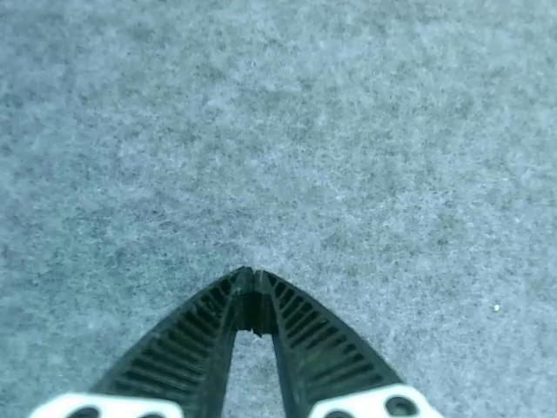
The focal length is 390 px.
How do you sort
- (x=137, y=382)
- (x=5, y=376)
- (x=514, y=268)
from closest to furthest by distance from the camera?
(x=137, y=382), (x=5, y=376), (x=514, y=268)

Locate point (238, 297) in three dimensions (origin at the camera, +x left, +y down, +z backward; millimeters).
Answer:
(14, 24, -109)

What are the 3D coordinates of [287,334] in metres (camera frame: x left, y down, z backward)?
(0.000, 0.030, -0.095)

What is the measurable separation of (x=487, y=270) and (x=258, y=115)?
107mm

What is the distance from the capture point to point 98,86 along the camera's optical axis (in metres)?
0.149

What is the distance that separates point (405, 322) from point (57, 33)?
17.2 cm

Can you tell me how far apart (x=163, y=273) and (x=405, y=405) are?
95 mm

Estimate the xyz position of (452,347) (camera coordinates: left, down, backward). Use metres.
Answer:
(-0.061, 0.052, -0.147)

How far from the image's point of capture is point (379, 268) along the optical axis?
14.8cm

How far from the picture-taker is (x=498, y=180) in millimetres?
157

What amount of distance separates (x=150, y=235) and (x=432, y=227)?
0.107m

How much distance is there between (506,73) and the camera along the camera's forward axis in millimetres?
164

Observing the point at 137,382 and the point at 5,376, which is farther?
the point at 5,376

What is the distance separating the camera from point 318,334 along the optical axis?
0.094 m

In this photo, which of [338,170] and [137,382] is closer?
[137,382]

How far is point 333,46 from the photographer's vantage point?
0.159 m

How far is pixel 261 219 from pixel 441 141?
0.257 ft

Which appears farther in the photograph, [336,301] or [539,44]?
[539,44]

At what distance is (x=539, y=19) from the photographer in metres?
0.169

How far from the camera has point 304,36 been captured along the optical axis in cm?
15.9

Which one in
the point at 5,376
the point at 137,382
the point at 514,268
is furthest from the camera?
the point at 514,268

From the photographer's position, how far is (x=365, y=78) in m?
0.158
